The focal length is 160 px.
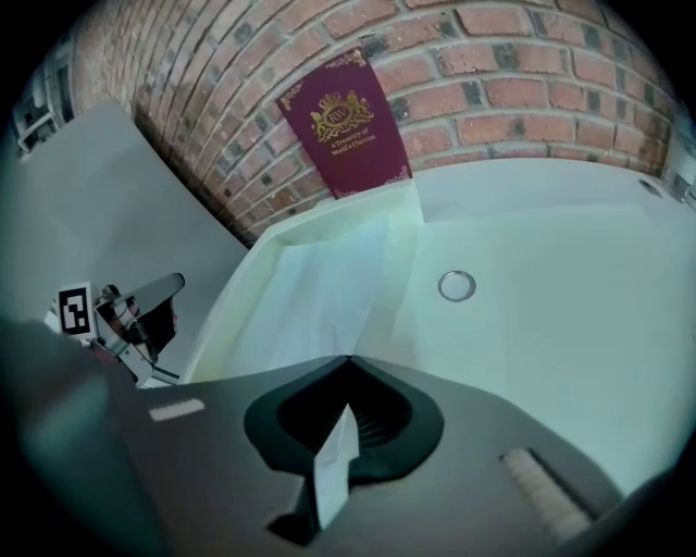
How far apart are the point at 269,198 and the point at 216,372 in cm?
43.5

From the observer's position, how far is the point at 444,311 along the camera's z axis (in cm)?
11.5

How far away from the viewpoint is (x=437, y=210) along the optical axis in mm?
182

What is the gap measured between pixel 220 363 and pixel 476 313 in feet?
0.884

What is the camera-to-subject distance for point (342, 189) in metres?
0.291

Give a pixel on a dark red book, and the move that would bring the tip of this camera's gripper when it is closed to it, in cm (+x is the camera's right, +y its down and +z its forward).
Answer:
(346, 125), offset (0.0, -27.7, 8.9)

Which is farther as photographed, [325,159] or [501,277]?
[325,159]

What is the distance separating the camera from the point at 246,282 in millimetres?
188

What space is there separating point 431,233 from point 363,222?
0.249ft

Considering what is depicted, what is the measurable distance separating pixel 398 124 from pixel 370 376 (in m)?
0.336

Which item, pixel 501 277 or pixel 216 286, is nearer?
pixel 501 277

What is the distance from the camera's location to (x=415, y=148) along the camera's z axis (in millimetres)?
234

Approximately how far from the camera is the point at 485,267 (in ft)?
0.385

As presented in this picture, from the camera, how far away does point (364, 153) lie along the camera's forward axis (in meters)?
0.227

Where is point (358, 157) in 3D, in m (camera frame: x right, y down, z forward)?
(0.011, -0.192, 0.234)

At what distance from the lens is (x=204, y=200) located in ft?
1.559

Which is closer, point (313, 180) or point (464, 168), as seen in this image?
point (464, 168)

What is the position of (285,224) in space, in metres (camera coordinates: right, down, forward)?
(-0.089, -0.068, 0.208)

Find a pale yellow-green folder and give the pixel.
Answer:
(544, 283)

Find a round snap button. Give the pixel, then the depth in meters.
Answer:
(457, 285), 0.121 meters
